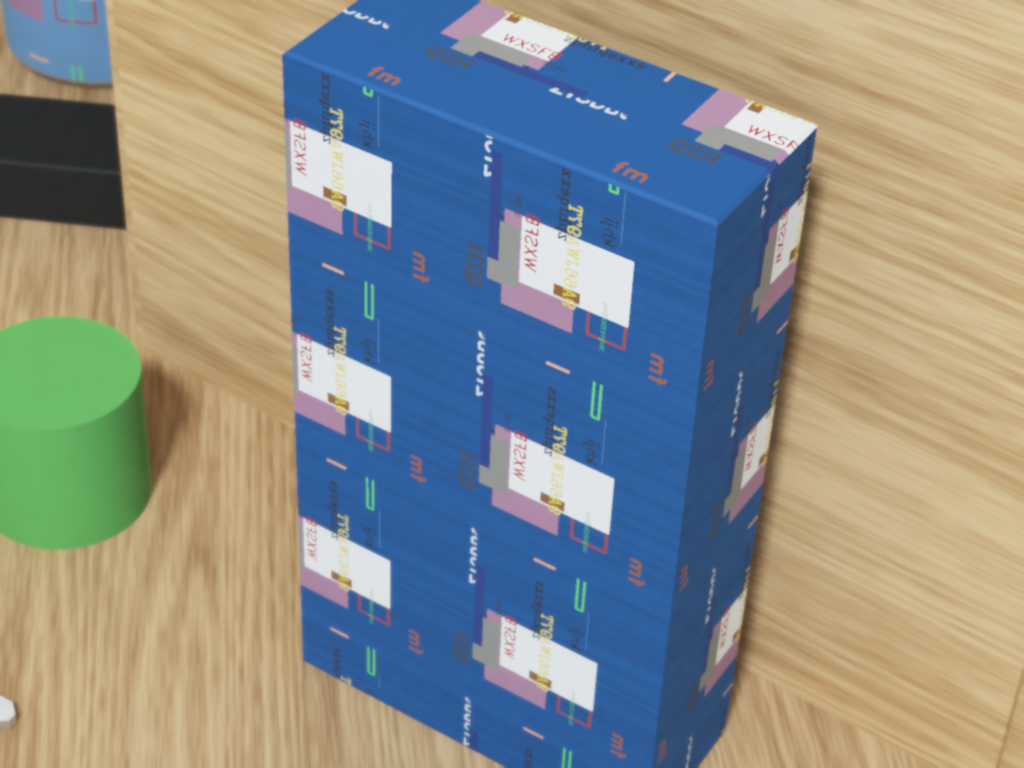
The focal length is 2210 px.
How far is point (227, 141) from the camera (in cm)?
54.6
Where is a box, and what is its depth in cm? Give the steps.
Pixel: (531, 376)
Endpoints: (292, 353), (771, 426)
Apparent size = √((771 − 292)² + (426 − 353)²) = 485 px
Actual size ≈ 10.1 cm
Distance from the camera = focal length × actual size / apparent size = 2210 × 10.1 / 485 = 46.0 cm
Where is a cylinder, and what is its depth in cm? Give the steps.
Pixel: (70, 433)
Endpoints: (76, 317), (76, 548)
Apparent size = 548 − 317 = 231 px
Actual size ≈ 5.8 cm
Distance from the camera = focal length × actual size / apparent size = 2210 × 5.8 / 231 = 55.5 cm
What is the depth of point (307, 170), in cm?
43.3
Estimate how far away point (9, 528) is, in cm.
55.5
